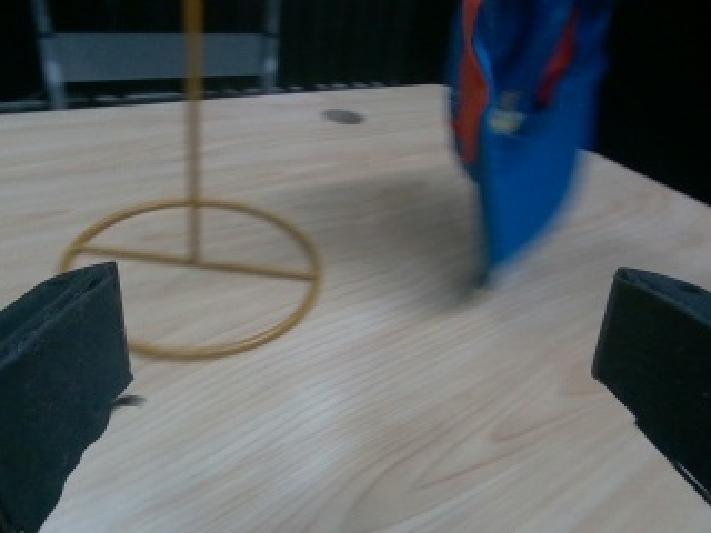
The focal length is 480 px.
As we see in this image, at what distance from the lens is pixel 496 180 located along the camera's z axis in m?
0.29

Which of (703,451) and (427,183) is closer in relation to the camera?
(703,451)

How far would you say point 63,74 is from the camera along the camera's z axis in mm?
1461

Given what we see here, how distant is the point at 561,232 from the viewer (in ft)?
1.40

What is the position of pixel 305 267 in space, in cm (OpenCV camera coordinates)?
(-3.4, 0.1, 32.1)

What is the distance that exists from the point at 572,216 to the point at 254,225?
29.2cm

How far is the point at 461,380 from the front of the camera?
26.6 cm

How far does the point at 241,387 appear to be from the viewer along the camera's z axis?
23.5 cm

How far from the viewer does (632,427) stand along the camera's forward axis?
26.2 centimetres

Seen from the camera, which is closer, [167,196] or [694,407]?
[694,407]

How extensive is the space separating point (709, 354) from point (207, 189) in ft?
1.19

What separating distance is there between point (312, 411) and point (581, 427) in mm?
138

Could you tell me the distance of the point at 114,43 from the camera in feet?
4.94

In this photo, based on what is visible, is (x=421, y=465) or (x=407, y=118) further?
(x=407, y=118)

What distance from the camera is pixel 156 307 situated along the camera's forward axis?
0.881 feet

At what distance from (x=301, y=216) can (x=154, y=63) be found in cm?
154.0

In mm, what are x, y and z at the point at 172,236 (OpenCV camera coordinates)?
(-128, -21, 326)
